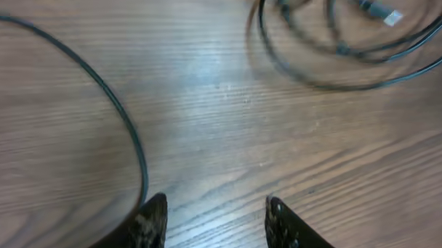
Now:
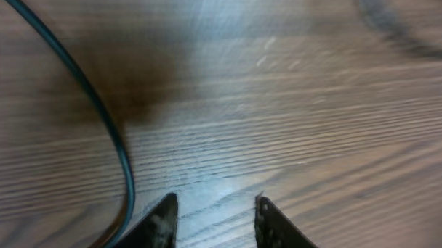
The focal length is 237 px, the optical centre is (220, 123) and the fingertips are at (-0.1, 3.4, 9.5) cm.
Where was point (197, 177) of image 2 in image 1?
[188, 175]
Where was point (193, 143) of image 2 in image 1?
[185, 151]
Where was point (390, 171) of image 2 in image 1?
[331, 171]
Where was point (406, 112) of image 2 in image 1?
[330, 126]
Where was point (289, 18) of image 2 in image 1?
[241, 70]
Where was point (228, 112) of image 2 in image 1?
[207, 129]
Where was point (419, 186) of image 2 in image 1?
[357, 183]
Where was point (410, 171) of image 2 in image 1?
[347, 171]
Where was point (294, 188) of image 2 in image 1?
[258, 184]
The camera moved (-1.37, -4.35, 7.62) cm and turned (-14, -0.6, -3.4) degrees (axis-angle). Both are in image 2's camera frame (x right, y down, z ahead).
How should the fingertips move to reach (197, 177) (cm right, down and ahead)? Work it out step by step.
In image 1: (188, 175)
Lens distortion: small
With the camera's turn undone = (188, 175) rotated by (14, 0.6, 3.4) degrees = (190, 114)
Disparity in y = 114 - 177 = -63 px
Pixels from centre = 114 - 123 = -9 px
Depth = (focal length · move down - pixels from centre · move ahead) / disparity = (237 · (-4.35) - (-9) · 7.62) / (-63) = (-1030.95 - (-68.58)) / (-63) = -962.37 / (-63) = 15.3 cm
Right of the camera = (x - centre x) · depth / focal length = (197 - 220) · 15.3 / 237 = -1.5 cm
Down from the camera = (y - centre y) · depth / focal length = (177 - 123) · 15.3 / 237 = 3.5 cm
From the fingertips = (right, down, depth) - fingertips = (-1.5, 3.5, 15.3) - (-0.1, 3.4, 9.5) = (-1.4, 0.1, 5.8) cm
Between the fingers? no
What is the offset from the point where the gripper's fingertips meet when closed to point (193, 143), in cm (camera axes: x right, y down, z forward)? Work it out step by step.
In image 1: (185, 151)
Lens distortion: small
With the camera's turn undone = (185, 151) rotated by (14, 0.6, 3.4) degrees = (188, 91)
Disparity in y = 91 - 143 = -52 px
Pixels from centre = 91 - 123 = -32 px
Depth = (focal length · move down - pixels from centre · move ahead) / disparity = (237 · (-4.35) - (-32) · 7.62) / (-52) = (-1030.95 - (-243.84)) / (-52) = -787.11 / (-52) = 15.1 cm
Right of the camera = (x - centre x) · depth / focal length = (193 - 220) · 15.1 / 237 = -1.7 cm
Down from the camera = (y - centre y) · depth / focal length = (143 - 123) · 15.1 / 237 = 1.3 cm
From the fingertips = (right, down, depth) - fingertips = (-1.7, 1.3, 15.1) - (-0.1, 3.4, 9.5) = (-1.6, -2.1, 5.6) cm
Between the fingers? no
